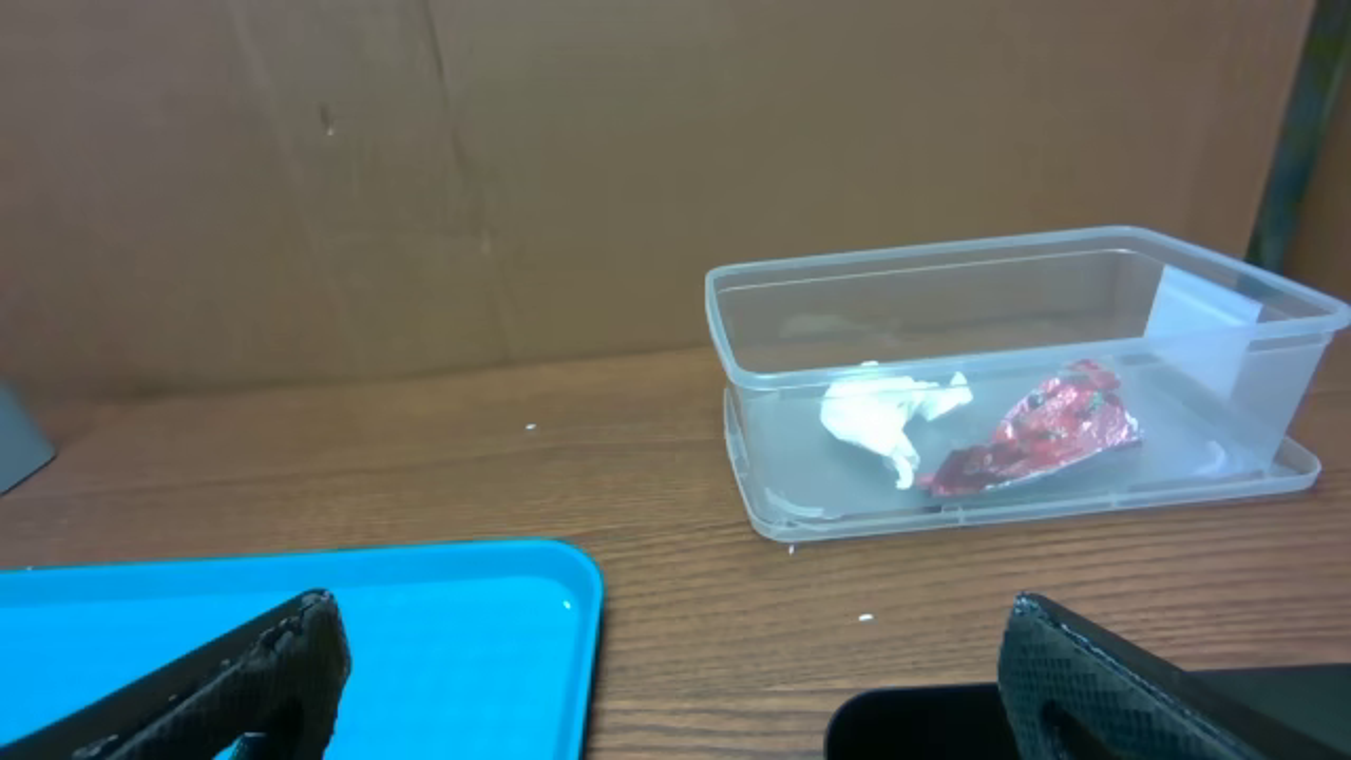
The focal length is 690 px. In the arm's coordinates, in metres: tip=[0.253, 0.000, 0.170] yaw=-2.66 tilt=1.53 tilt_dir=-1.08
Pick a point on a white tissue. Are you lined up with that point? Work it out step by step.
White tissue: at (870, 408)
Where the gripper would land, going straight down: below the picture
Error right in the picture ≈ 0.087 m
Error up in the picture ≈ 0.230 m
Picture right, in the arm's axes = (cos(yaw), sin(yaw)) = (cos(-2.66), sin(-2.66)) = (-0.886, -0.463)
Picture up, in the arm's axes = (-sin(yaw), cos(yaw)) = (0.463, -0.886)
Move = error right × picture right + error up × picture up = 0.087 × (-0.886, -0.463) + 0.230 × (0.463, -0.886) = (0.029, -0.244) m
New position = tip + move = (0.253, 0.000) + (0.029, -0.244) = (0.282, -0.244) m
Distance to move = √(0.029² + (-0.244)²) = 0.246 m
Lined up (within 0.02 m)? 0.246 ≥ 0.02, so no
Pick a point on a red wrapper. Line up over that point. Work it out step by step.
Red wrapper: at (1067, 423)
Where the gripper would land, going straight down: below the picture
Error right in the picture ≈ 0.193 m
Error up in the picture ≈ 0.239 m
Picture right, in the arm's axes = (cos(yaw), sin(yaw)) = (cos(-2.66), sin(-2.66)) = (-0.886, -0.463)
Picture up, in the arm's axes = (-sin(yaw), cos(yaw)) = (0.463, -0.886)
Move = error right × picture right + error up × picture up = 0.193 × (-0.886, -0.463) + 0.239 × (0.463, -0.886) = (-0.060, -0.301) m
New position = tip + move = (0.253, 0.000) + (-0.060, -0.301) = (0.193, -0.301) m
Distance to move = √((-0.060)² + (-0.301)²) = 0.307 m
Lined up already (within 0.02 m)? 0.307 ≥ 0.02, so no
